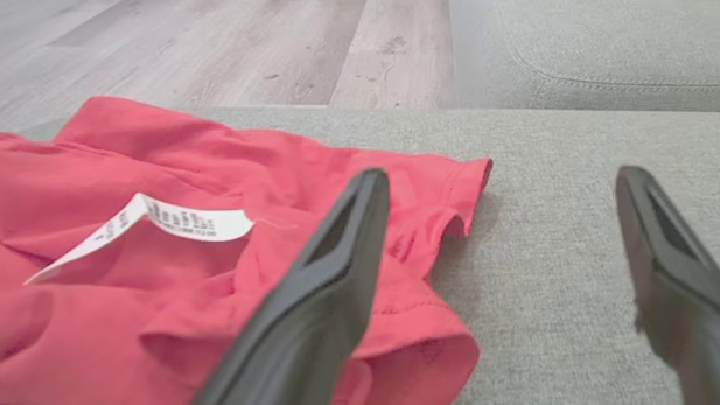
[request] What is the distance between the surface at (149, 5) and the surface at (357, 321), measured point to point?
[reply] The estimated distance from the surface at (357, 321) to the surface at (149, 5) is 1.94 m.
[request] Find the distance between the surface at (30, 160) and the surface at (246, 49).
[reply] The surface at (246, 49) lies at a distance from the surface at (30, 160) of about 1.32 m.
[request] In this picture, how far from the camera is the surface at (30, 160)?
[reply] The surface at (30, 160) lies at roughly 0.23 m from the camera.
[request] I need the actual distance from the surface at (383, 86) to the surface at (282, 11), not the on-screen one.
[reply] Going straight from the surface at (383, 86) to the surface at (282, 11) covers 0.65 m.
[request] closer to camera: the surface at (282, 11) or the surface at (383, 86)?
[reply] Of the surface at (282, 11) and the surface at (383, 86), the shallower in depth is the surface at (383, 86).
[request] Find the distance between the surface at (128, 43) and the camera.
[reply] The z-distance from the camera to the surface at (128, 43) is 1.55 m.
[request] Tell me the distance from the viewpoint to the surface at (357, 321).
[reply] Measured from the camera, the surface at (357, 321) is 0.09 m away.
